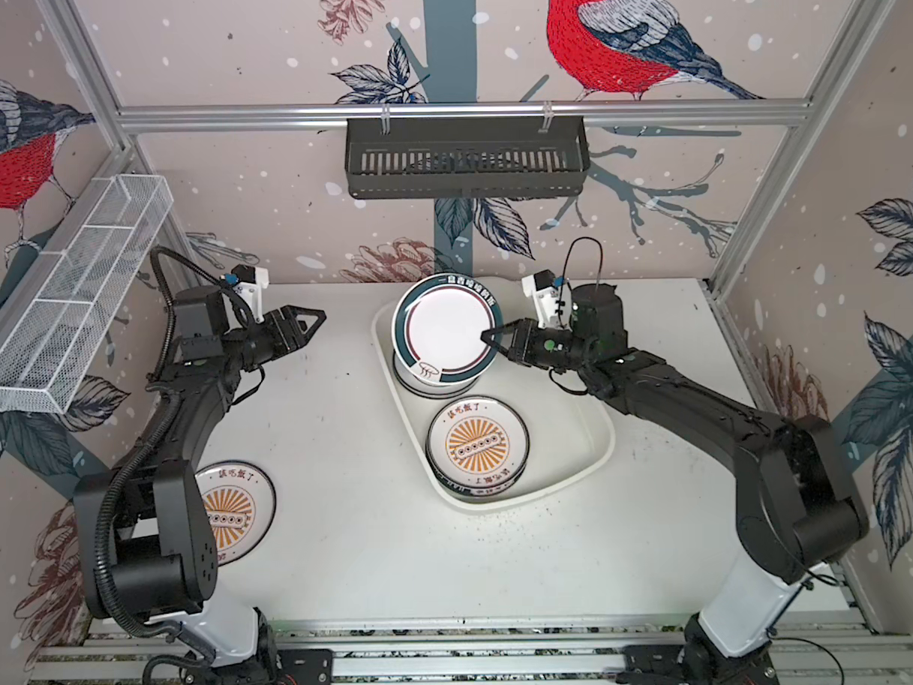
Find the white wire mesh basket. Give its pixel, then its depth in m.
(76, 283), 0.812 m
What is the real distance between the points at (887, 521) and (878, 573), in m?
0.090
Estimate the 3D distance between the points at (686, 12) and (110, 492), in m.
1.001
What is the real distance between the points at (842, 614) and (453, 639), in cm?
58.4
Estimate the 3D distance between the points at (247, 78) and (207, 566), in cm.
78.1
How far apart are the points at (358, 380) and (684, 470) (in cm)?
61.3
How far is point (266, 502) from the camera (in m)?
0.912
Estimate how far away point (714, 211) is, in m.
1.124
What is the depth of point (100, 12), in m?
0.831
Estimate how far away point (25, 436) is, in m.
0.766
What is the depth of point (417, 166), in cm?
107.0
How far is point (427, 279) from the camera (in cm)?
88.6
